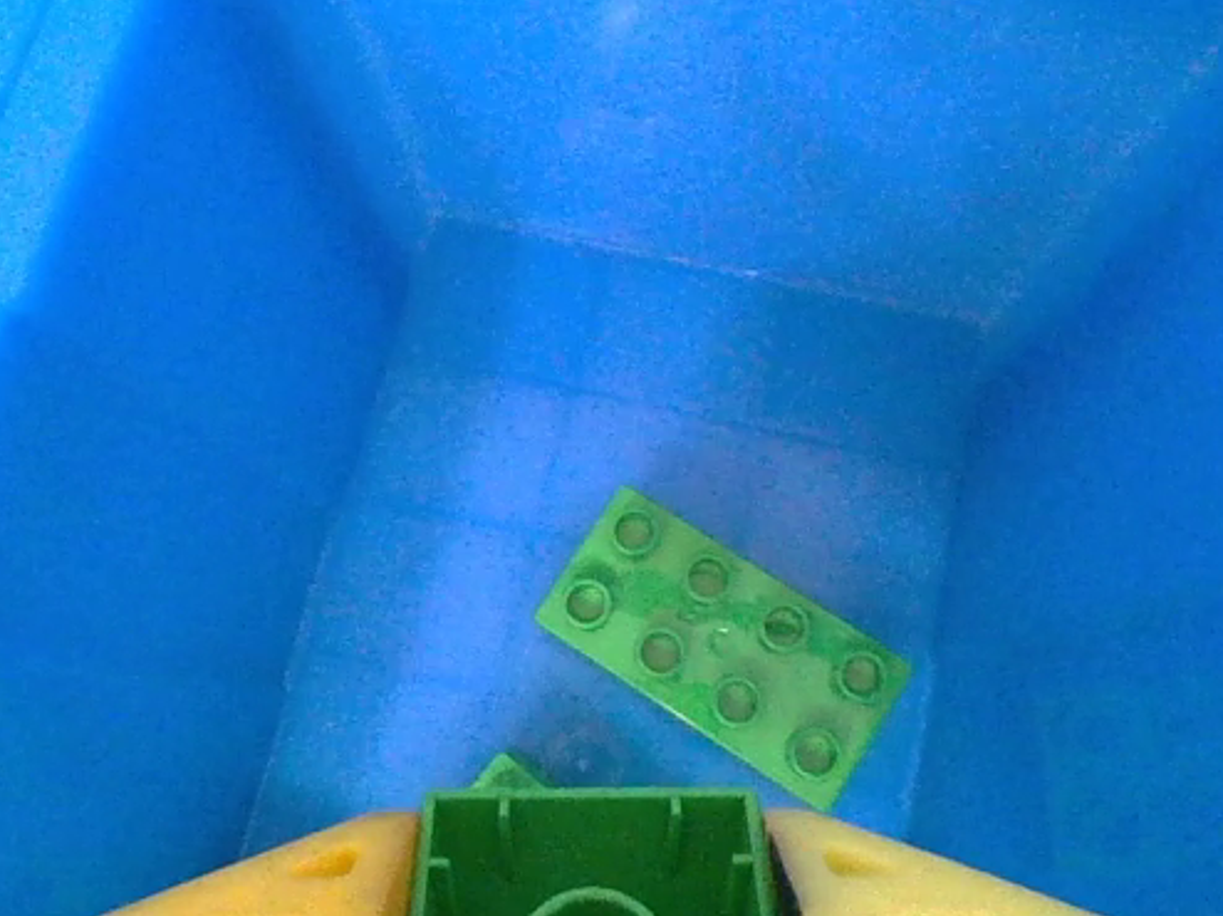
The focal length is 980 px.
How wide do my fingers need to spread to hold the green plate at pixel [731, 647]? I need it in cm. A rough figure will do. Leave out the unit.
3
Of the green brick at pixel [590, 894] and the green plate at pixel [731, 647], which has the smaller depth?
green brick
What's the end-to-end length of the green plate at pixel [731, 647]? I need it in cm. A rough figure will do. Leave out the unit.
6
